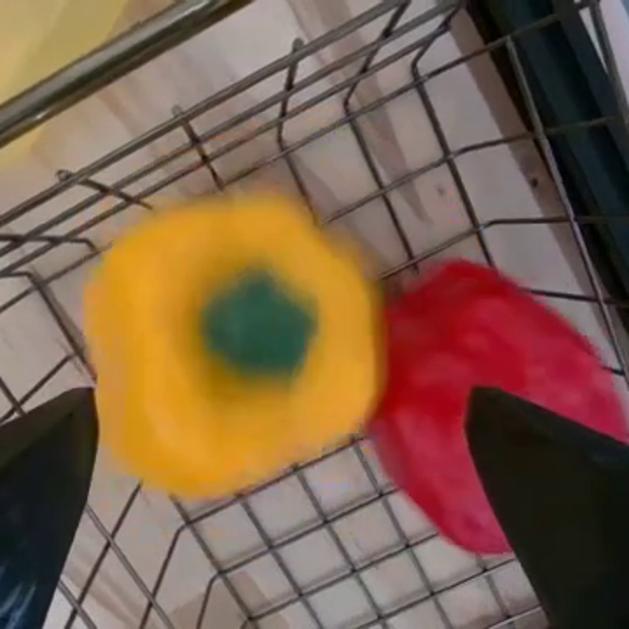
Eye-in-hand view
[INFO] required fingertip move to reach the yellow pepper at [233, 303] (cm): 1.0 to the left; 1.3 up; 2.9 forward
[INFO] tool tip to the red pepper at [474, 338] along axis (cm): 4.6
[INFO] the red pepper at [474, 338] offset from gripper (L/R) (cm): 5.5 to the right
